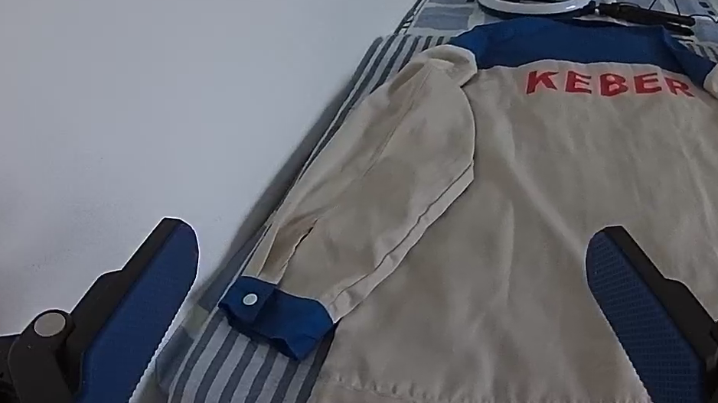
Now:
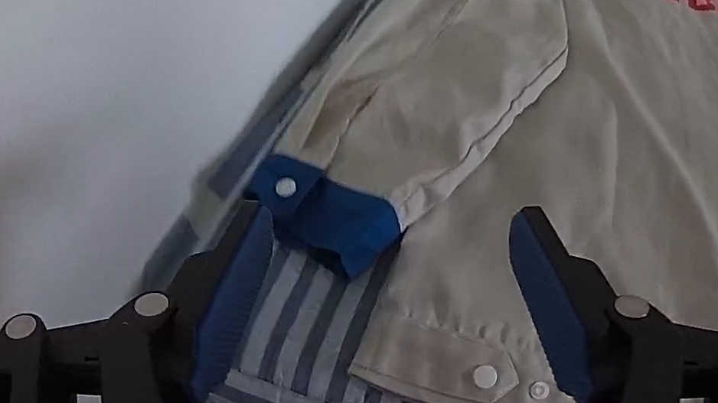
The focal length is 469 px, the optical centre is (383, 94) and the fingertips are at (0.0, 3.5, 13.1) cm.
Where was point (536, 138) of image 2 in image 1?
[442, 242]
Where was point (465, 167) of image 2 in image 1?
[380, 273]
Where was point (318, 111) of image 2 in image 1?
[271, 243]
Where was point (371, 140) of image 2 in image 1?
[311, 260]
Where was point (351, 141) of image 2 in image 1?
[296, 263]
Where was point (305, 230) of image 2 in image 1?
[264, 327]
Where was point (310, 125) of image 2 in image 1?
[266, 253]
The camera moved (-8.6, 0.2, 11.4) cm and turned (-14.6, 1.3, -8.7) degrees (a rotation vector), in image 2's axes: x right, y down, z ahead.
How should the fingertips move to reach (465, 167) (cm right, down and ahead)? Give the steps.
Match in image 1: (380, 273)
Lens distortion: small
Without the rotation = (380, 273) rotated by (14.6, -1.3, 8.7) degrees = (353, 143)
Parallax in x = 353 - 465 = -112 px
Pixels from centre = 353 - 383 = -30 px
Depth = (focal length × move right - pixels from centre × move ahead) / parallax = (469 × (-8.6) - (-30) × 11.4) / (-112) = (-4033.4 - (-342)) / (-112) = -3691.4 / (-112) = 33.0 cm
Right of the camera = (x - centre x) × depth / focal length = (465 - 383) × 33.0 / 469 = 5.8 cm
Down from the camera = (y - centre y) × depth / focal length = (167 - 94) × 33.0 / 469 = 5.1 cm
From the fingertips = (right, down, depth) - fingertips = (5.8, 5.1, 33.0) - (0.0, 3.5, 13.1) = (5.8, 1.6, 19.9) cm
Between the fingers? no
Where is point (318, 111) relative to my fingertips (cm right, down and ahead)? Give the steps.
Match in image 1: (271, 243)
Lens distortion: too large to triangulate
Depth ≈ 36.1 cm
Right of the camera = (x - centre x) × depth / focal length = (318 - 383) × 36.1 / 469 = -5.0 cm
Down from the camera = (y - centre y) × depth / focal length = (111 - 94) × 36.1 / 469 = 1.3 cm
From the fingertips = (right, down, depth) - fingertips = (-5.0, 1.3, 36.1) - (0.0, 3.5, 13.1) = (-5.0, -2.2, 23.0) cm
Between the fingers? no
